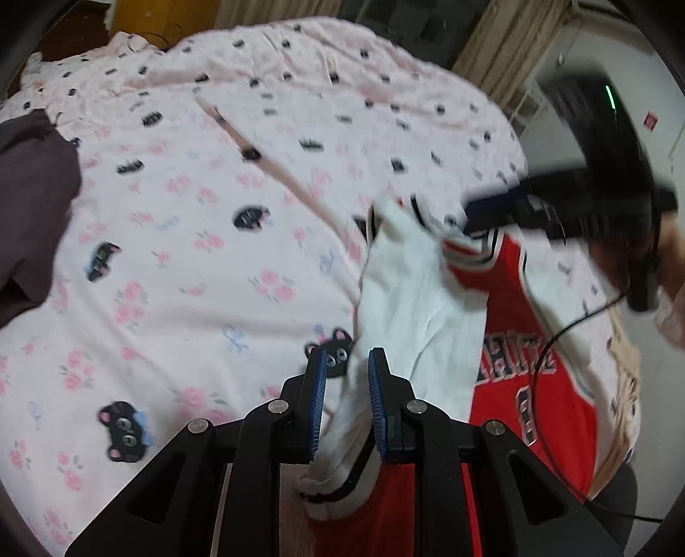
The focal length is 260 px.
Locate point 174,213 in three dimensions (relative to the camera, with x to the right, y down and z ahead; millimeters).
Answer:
(-134, -60, 173)

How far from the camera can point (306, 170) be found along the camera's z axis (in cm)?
26.2

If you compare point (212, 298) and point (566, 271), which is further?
point (566, 271)

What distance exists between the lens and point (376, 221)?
222 millimetres

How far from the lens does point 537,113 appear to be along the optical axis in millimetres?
1206

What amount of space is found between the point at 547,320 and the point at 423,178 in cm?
24.6

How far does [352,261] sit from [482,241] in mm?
180

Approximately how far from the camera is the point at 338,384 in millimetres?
130

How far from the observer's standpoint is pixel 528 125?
1.318 m

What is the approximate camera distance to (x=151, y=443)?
3.22 inches

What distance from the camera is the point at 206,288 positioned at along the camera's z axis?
144 mm

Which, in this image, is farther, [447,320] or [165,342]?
[447,320]

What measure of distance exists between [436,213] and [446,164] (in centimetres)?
19.1

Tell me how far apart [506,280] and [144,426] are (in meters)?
0.320

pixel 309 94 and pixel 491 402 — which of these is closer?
pixel 491 402

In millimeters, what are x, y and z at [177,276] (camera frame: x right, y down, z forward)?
(-104, -8, 141)

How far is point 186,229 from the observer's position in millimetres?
167
